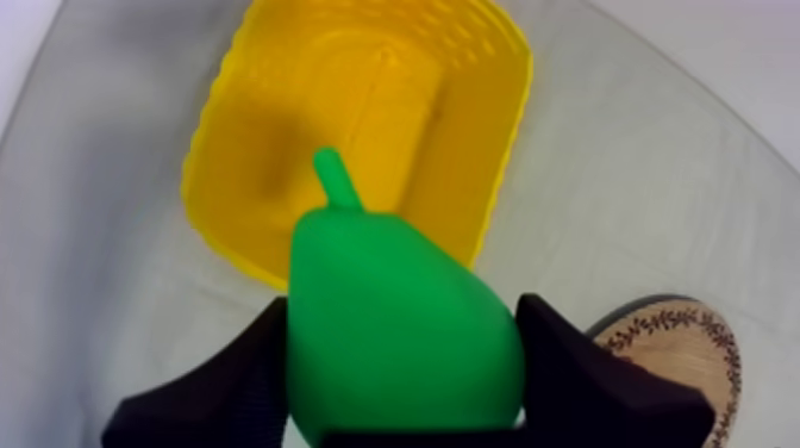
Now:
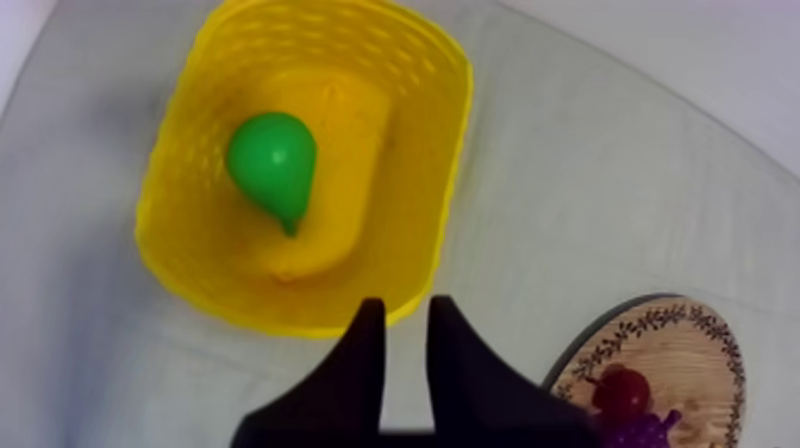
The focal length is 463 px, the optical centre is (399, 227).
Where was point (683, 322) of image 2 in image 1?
[693, 326]
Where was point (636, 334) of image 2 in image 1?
[648, 331]
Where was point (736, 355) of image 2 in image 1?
[736, 366]
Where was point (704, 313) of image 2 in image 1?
[713, 321]
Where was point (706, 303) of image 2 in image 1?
[717, 311]
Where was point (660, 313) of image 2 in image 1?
[673, 314]
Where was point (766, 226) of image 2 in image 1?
[785, 245]
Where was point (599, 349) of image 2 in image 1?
[612, 341]
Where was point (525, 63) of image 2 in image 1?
[578, 50]
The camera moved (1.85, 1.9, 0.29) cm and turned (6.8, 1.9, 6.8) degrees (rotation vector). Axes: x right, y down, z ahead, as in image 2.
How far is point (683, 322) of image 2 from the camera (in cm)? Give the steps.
Match in image 1: (693, 326)
Lens distortion: too large to triangulate
Depth by eye ~ 41.0 cm
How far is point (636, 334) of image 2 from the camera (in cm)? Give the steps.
Match in image 1: (648, 331)
Lens distortion: too large to triangulate
Depth by eye ~ 40.0 cm
